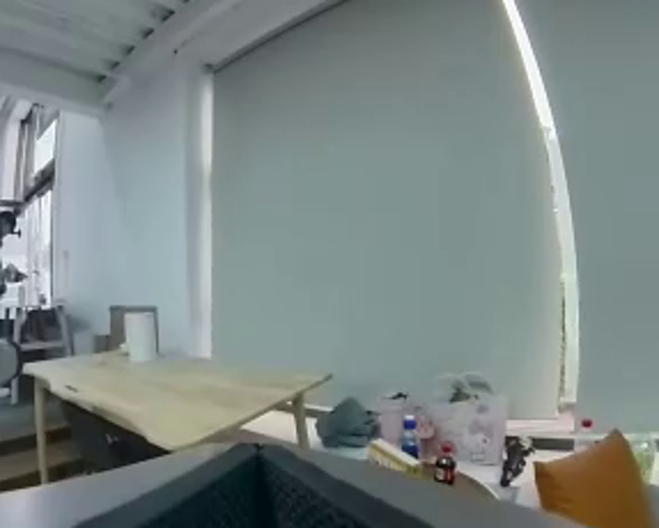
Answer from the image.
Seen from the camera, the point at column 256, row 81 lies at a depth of 6.2 feet.
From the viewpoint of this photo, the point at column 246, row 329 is 6.2 feet away.
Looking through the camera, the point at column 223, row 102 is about 6.7 feet away.
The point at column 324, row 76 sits 5.5 feet from the camera.
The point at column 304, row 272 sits 5.7 feet from the camera.
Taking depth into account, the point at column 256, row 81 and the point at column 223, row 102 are 0.9 feet apart.
